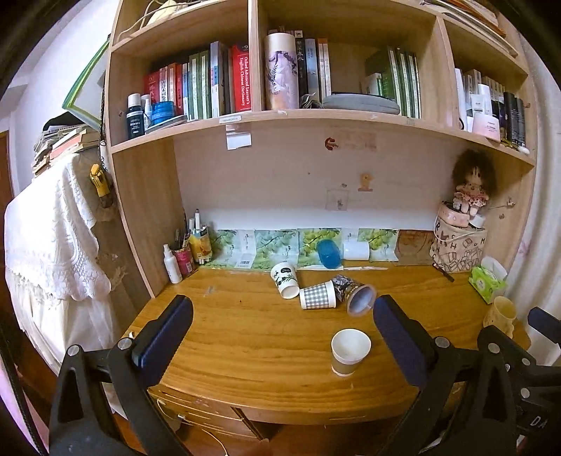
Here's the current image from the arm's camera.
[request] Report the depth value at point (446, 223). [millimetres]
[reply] 587
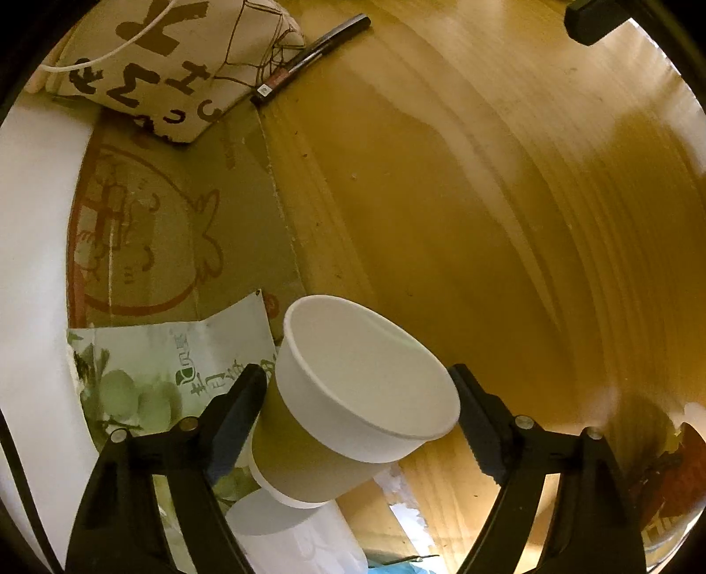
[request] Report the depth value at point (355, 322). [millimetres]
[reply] 104
